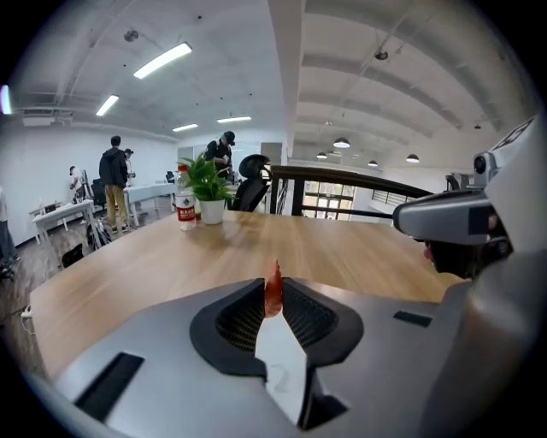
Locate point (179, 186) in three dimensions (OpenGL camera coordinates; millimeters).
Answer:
(-308, 101, -366)

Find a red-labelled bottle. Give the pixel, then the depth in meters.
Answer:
(185, 210), 0.386 meters

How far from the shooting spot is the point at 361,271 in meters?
0.264

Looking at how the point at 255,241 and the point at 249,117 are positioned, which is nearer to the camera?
the point at 255,241

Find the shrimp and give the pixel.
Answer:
(272, 293)

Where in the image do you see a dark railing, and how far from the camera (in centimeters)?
(342,182), 69.8 centimeters

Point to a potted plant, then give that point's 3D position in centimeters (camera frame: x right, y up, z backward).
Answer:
(206, 184), at (-22.9, 11.5, -41.2)

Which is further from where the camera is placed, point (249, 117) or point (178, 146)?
point (178, 146)

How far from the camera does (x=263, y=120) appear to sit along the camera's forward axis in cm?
448.3

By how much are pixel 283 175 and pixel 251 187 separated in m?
0.208

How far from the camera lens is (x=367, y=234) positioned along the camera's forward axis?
476 millimetres

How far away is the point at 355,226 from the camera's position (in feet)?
1.867

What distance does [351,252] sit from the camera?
0.346 m

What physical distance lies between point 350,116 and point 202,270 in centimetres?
601.5

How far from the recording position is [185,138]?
189.45 inches

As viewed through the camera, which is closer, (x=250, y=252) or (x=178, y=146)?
(x=250, y=252)

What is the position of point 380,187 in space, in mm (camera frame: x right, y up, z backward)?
(674, 185, -656)

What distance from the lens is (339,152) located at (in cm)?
619.7

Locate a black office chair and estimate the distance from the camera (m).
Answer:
[252, 184], 0.759 m

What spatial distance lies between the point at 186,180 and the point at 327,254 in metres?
0.497

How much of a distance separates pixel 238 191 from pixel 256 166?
249 mm

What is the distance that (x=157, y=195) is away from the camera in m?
2.364
